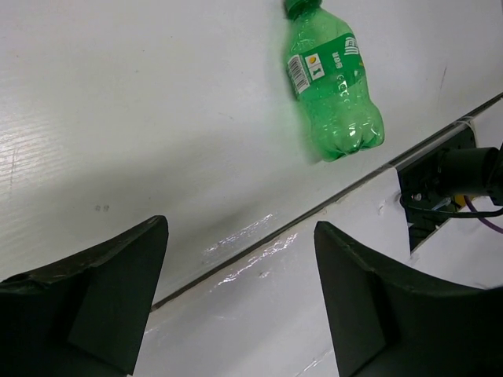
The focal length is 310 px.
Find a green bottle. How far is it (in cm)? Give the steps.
Pixel: (325, 68)
Opposite edges: (293, 85), (362, 62)
Size in the image = sqrt((362 - 293)^2 + (85 - 62)^2) = 73 px
Real size: about 6.1 cm
Depth = focal length * real size / size in the image = 310 * 6.1 / 73 = 25.9 cm
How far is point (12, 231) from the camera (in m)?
0.186
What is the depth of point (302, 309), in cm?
30.8
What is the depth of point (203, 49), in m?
0.247
